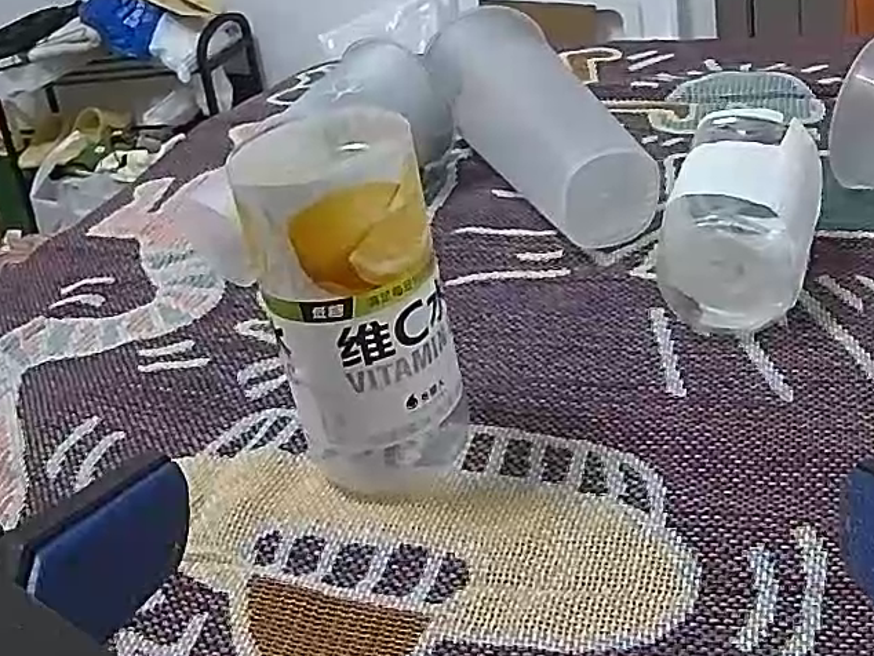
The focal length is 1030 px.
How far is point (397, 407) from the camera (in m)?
0.329
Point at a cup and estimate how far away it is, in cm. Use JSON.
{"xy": [525, 112], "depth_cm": 52.0}
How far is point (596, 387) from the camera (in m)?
0.391
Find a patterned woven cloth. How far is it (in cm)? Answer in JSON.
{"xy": [625, 567], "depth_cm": 30.4}
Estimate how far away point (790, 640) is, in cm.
26.8
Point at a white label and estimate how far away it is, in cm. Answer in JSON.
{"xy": [372, 361], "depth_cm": 32.0}
